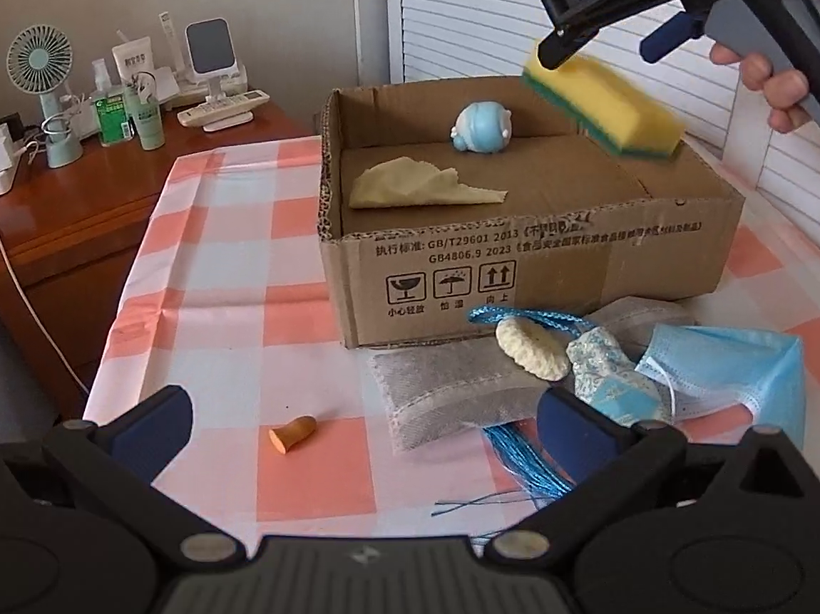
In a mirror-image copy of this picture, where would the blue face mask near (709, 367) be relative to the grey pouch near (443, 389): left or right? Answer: Left.
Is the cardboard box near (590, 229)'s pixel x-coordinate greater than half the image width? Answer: Yes.
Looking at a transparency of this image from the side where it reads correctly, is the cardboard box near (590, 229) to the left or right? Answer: Right.
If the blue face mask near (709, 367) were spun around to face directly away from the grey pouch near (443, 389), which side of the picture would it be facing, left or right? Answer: Right.
